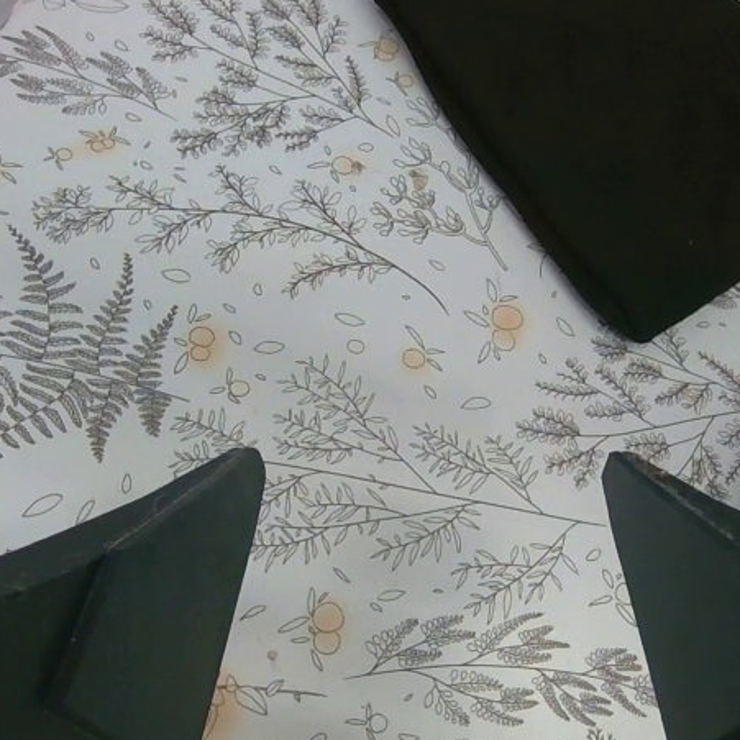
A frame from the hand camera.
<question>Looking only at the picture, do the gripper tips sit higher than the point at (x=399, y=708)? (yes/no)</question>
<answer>yes</answer>
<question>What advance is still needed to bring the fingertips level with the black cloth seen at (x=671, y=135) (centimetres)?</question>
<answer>17.9 cm</answer>
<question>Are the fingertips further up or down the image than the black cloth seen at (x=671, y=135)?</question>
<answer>down</answer>
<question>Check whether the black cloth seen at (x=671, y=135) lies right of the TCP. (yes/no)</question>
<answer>yes</answer>
